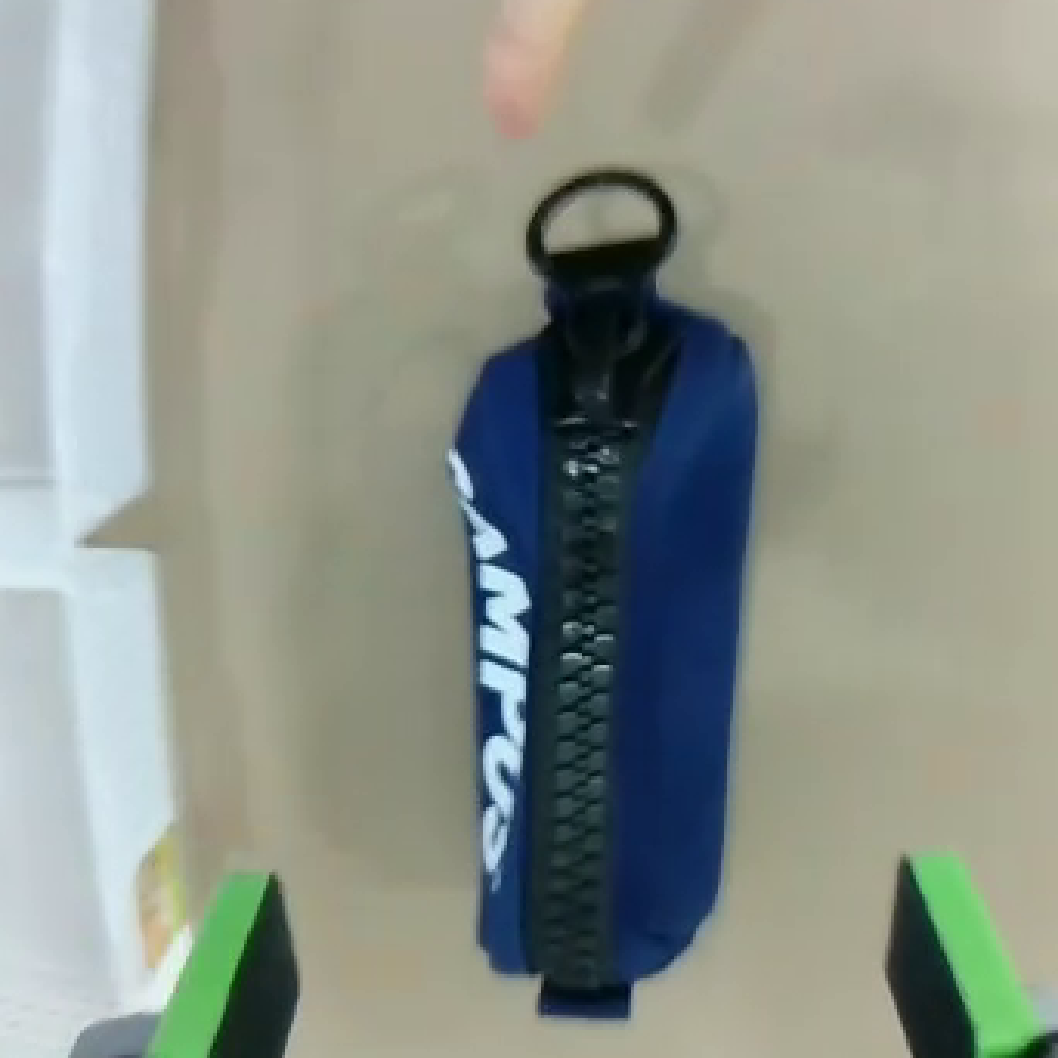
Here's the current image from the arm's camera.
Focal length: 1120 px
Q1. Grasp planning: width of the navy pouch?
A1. roughly 8.3 centimeters

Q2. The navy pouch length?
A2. roughly 26.2 centimeters

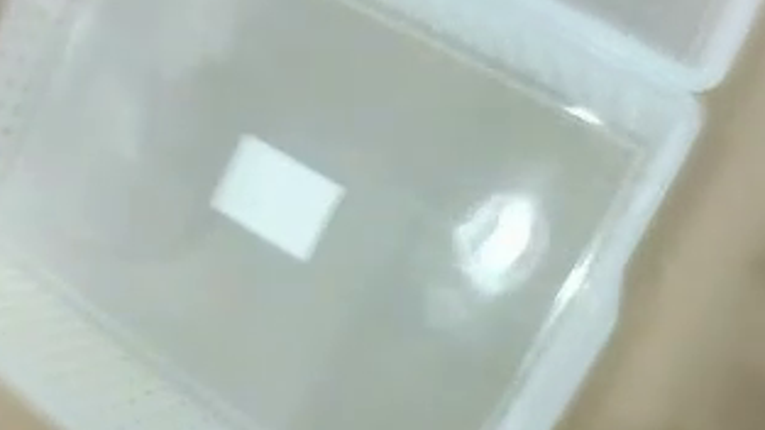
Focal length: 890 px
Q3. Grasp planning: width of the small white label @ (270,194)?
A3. roughly 3.5 centimeters

